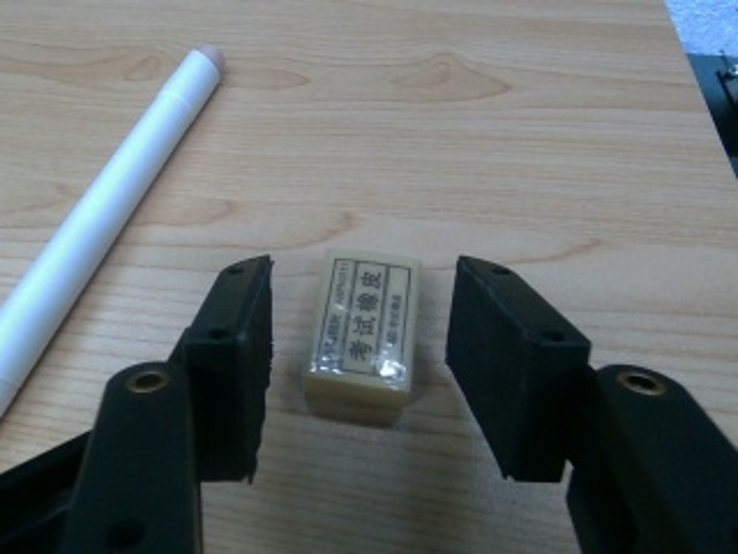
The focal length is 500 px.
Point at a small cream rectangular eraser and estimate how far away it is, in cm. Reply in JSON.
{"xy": [358, 372], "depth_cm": 10.2}
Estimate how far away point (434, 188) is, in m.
0.143
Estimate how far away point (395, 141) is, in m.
0.153
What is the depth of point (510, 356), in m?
0.074
